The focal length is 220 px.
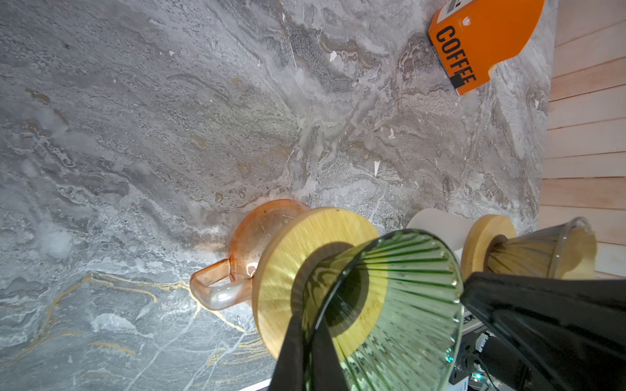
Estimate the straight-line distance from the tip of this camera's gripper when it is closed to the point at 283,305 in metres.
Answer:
0.035

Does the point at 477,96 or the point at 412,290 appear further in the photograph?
the point at 477,96

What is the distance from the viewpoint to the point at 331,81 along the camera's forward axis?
9.69 inches

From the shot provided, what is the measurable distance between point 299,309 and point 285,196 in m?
0.122

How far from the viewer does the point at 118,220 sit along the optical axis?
169 mm

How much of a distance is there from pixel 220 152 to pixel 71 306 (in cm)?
15.2

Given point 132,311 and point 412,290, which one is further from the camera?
point 132,311

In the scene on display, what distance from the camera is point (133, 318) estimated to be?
6.97 inches

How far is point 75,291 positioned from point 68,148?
97 mm

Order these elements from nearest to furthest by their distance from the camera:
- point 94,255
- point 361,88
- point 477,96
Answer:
1. point 94,255
2. point 361,88
3. point 477,96

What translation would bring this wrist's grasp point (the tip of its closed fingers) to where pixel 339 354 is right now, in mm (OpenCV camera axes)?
(20, 34, 36)

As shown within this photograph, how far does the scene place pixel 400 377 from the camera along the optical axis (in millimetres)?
127

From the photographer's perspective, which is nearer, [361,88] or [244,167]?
[244,167]

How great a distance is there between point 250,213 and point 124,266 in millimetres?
103

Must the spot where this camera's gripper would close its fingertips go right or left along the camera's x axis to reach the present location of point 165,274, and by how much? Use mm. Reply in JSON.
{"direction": "left", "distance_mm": 119}

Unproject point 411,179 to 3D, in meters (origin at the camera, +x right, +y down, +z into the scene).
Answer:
(0.152, -0.029, 0.318)

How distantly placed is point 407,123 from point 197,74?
0.861 feet

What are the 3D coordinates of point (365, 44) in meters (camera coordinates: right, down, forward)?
(0.071, -0.176, 0.265)

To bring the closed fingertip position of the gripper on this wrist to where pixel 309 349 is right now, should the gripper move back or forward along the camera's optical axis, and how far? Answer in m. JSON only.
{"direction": "back", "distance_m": 0.017}

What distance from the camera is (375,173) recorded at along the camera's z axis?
286 mm

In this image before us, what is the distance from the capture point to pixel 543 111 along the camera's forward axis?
514mm

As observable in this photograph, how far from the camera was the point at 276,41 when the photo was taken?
0.215m

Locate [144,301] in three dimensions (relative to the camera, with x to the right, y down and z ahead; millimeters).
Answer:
(-133, 77, 180)

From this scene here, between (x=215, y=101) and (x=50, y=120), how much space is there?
0.353 feet

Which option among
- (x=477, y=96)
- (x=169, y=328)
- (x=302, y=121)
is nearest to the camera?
(x=169, y=328)

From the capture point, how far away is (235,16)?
19.7cm

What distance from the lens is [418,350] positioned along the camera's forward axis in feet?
0.425
